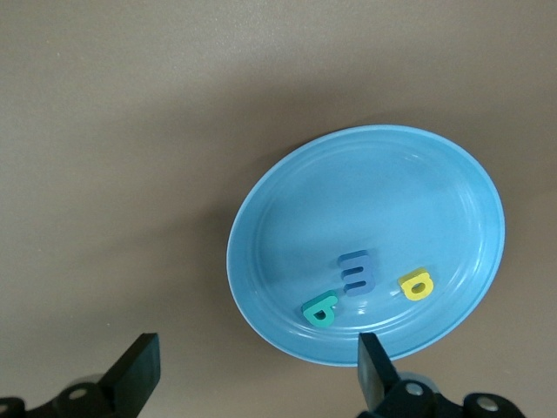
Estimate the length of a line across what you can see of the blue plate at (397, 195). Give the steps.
Actual size ≈ 19.2 cm
Opposite edges: (227, 266), (503, 222)
Size in pixels = √((503 - 227)² + (266 - 222)²) = 279 px
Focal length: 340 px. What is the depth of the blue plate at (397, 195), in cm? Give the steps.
Distance = focal length · actual size / size in pixels = 340 · 19.2 / 279 = 23.4 cm
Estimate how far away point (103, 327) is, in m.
0.28
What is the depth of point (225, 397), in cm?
32.3
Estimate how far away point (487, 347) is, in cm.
31.3
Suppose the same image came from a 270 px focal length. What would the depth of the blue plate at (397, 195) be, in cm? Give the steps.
Distance = focal length · actual size / size in pixels = 270 · 19.2 / 279 = 18.6 cm
